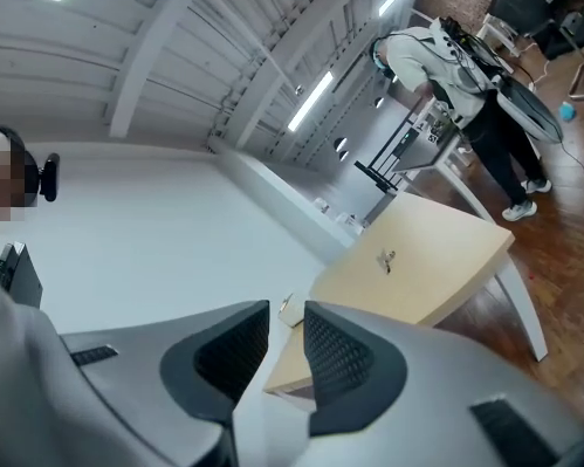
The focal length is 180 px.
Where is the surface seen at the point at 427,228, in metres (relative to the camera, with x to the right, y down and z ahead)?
(0.447, -0.004, 0.508)

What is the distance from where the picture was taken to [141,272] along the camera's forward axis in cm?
62.9

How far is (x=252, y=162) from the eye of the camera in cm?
203.1

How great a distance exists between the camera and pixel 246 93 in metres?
1.76

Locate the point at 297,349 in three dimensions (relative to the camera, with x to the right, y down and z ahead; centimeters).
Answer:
(2.9, 50.1, 70.8)

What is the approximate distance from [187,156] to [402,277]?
6.209 feet

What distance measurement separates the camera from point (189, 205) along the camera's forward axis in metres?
1.12

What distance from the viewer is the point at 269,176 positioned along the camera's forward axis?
2016 mm

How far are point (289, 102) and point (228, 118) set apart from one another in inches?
52.82

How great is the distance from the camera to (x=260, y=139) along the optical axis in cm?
286.6

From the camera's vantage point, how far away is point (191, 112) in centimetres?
145.3

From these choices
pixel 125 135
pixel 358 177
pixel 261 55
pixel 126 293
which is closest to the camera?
pixel 126 293

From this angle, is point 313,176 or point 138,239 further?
point 313,176

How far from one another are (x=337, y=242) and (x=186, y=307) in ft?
4.83

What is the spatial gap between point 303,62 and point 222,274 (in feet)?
10.15

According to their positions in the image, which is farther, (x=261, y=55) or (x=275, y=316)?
(x=261, y=55)

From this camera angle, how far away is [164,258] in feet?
2.48

